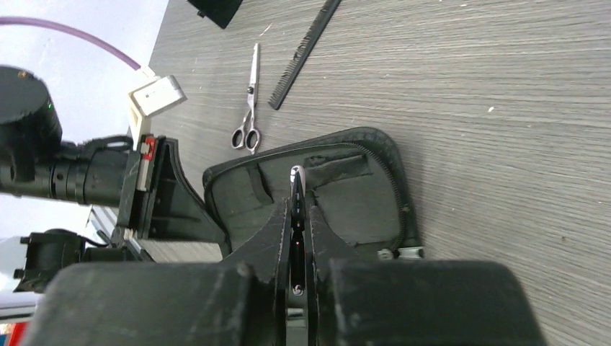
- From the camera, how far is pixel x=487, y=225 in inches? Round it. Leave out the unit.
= 8
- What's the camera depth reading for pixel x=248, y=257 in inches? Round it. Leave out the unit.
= 3
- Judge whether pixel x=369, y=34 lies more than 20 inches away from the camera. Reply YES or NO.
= NO.
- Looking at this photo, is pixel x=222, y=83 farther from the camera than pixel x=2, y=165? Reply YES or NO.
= YES.
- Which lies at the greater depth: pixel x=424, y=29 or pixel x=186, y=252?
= pixel x=186, y=252
